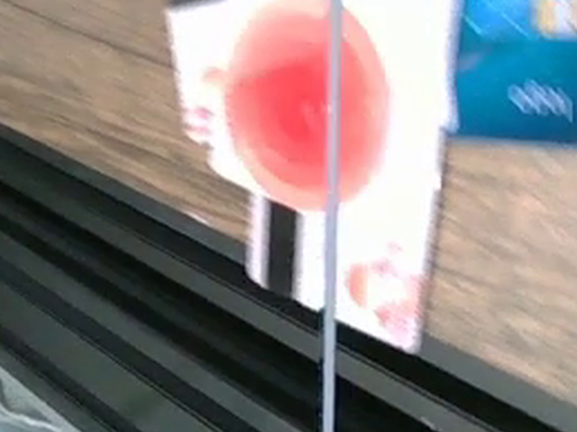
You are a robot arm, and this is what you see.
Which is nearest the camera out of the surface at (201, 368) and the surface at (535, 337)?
the surface at (535, 337)
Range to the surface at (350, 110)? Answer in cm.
20.0cm
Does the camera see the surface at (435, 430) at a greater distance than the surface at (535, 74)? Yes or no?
yes
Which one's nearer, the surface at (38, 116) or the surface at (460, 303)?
the surface at (460, 303)
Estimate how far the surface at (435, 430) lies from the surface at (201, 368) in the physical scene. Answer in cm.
7.8cm
